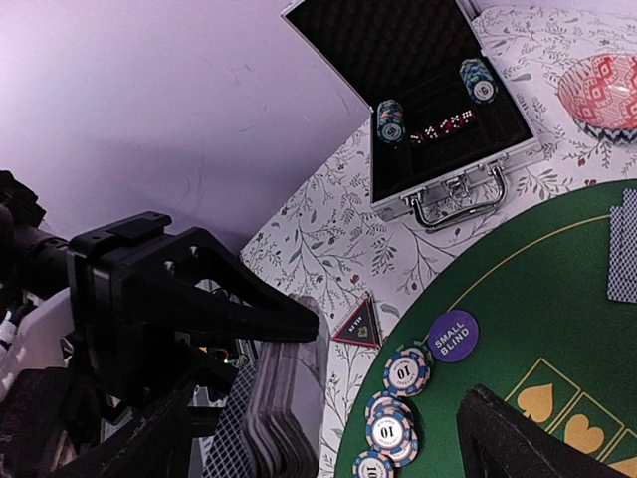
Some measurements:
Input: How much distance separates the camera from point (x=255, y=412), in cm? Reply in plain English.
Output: Its depth is about 8.9 cm.
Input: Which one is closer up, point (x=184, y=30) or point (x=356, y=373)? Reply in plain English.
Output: That would be point (x=356, y=373).
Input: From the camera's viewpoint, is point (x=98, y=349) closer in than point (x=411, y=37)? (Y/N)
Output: Y
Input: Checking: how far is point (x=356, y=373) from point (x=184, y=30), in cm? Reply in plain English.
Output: The distance is about 54.5 cm.
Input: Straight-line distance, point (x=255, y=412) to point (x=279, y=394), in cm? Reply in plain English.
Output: approx 1.0 cm
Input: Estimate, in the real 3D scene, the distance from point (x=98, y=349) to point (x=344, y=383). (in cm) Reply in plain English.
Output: 25.3 cm or so.
